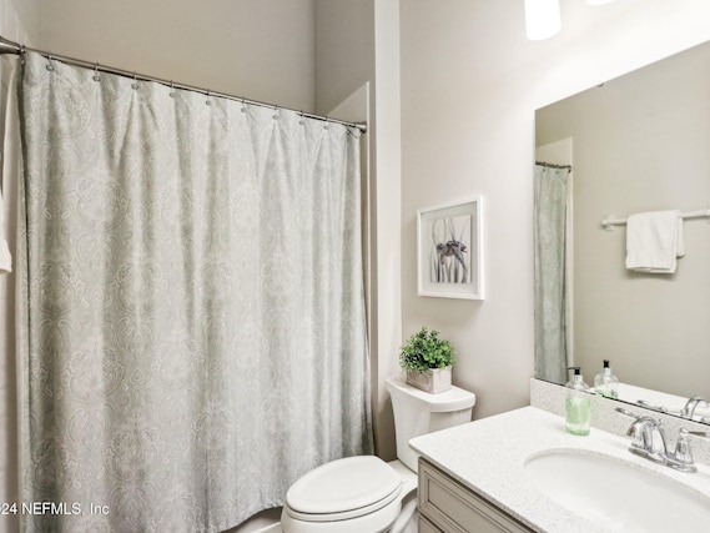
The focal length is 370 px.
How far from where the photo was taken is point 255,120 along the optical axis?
63.9 inches

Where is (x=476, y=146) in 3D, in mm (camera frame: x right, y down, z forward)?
(468, -461, 1424)

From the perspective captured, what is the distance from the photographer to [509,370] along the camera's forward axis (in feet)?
4.31

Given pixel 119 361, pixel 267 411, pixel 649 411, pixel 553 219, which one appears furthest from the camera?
pixel 267 411

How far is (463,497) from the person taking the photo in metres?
0.80

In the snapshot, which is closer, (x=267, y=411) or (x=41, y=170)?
(x=41, y=170)

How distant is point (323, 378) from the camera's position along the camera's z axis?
1.72 meters

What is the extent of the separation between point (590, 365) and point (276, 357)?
1.18m

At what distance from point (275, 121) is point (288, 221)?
1.45ft

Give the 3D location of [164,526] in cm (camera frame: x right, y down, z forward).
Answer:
(-70, 95, 140)

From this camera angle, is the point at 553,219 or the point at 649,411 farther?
the point at 553,219

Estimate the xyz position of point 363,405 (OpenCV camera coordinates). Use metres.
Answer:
(0.04, 0.67, 1.81)

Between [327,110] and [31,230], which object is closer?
[31,230]

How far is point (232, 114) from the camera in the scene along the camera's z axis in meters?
1.57

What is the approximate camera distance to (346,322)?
181 cm

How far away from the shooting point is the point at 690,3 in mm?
858

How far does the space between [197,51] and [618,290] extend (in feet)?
7.91

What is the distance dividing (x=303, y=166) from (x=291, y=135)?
14 cm

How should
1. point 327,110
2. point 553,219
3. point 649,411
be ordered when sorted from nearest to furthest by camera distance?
point 649,411, point 553,219, point 327,110

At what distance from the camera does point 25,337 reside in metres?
1.24

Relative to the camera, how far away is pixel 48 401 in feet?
4.28

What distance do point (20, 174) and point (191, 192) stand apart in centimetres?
50

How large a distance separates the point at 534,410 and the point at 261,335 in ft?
3.52
